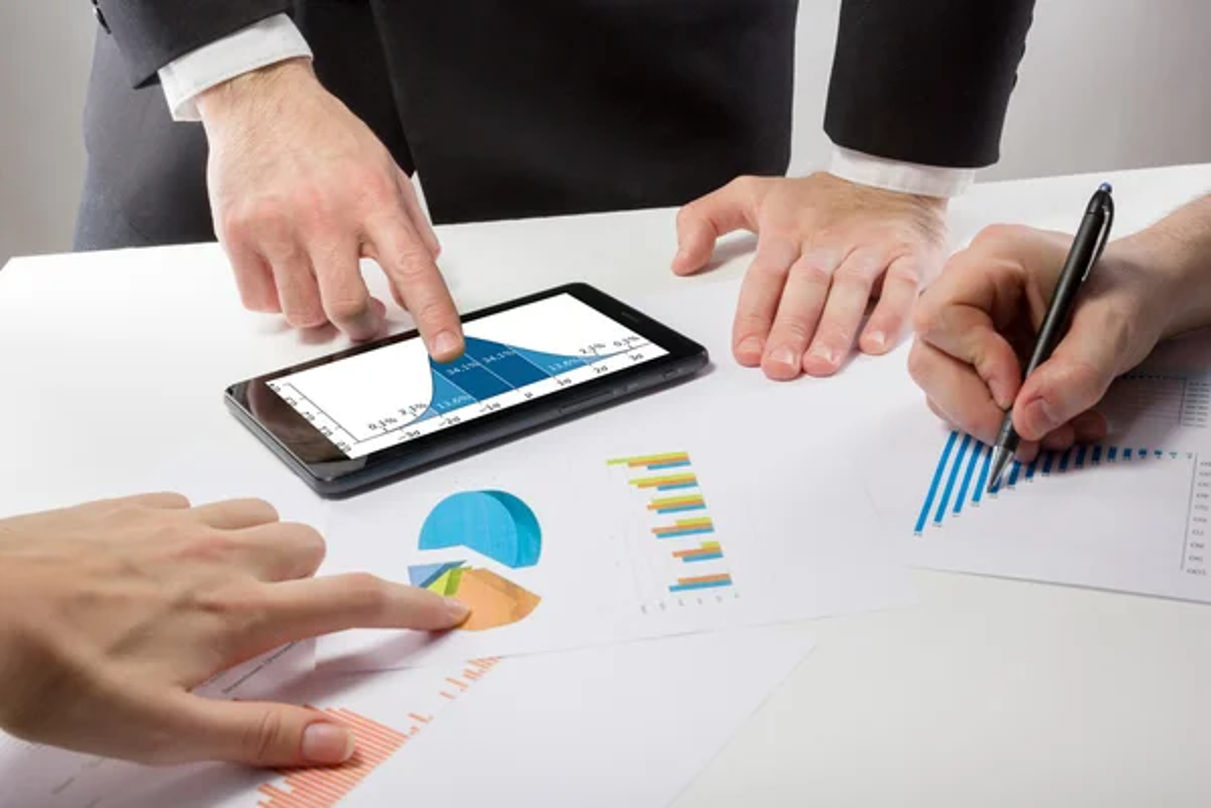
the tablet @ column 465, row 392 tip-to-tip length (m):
0.18
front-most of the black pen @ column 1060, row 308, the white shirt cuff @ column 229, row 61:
black pen
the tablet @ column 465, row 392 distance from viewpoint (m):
0.79
